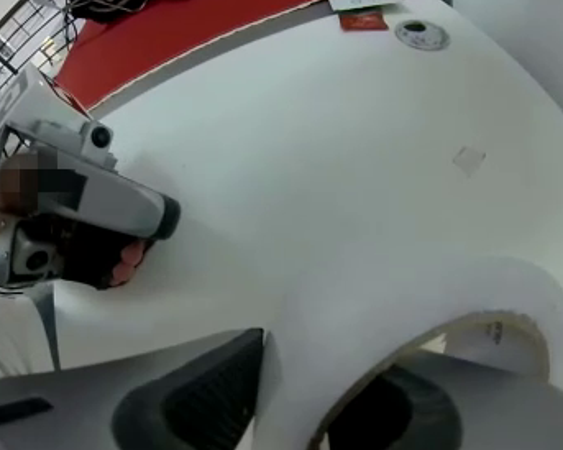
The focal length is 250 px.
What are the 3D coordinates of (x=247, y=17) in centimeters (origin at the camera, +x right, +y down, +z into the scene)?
(-5.4, -31.3, 30.4)

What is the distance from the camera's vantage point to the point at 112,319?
19.8 cm

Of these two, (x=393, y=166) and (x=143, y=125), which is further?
(x=143, y=125)

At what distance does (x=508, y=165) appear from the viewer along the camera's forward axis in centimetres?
16.7

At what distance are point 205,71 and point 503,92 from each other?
0.345 m

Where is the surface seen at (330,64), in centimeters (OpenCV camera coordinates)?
(5.3, -17.2, 23.4)

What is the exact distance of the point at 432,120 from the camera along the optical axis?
19.2 cm

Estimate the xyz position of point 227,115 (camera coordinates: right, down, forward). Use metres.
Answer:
(-0.057, -0.113, 0.240)

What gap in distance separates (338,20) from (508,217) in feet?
0.981

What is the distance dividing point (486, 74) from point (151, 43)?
0.504m

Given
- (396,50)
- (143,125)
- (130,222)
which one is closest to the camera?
(130,222)

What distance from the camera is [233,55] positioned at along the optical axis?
274 mm

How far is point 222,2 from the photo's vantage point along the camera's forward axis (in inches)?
13.44

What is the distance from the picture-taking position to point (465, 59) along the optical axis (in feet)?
0.671

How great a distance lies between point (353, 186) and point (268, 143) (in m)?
0.087

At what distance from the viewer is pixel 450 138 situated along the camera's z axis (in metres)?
0.184

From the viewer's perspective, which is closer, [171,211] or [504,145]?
[171,211]

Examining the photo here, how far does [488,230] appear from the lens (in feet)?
0.519

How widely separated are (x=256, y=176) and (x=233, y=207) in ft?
0.110

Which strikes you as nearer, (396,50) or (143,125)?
(396,50)

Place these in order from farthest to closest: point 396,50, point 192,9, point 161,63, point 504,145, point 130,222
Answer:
point 192,9 > point 161,63 > point 396,50 > point 504,145 > point 130,222

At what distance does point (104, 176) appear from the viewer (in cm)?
11.1

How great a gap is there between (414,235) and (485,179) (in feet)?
0.275
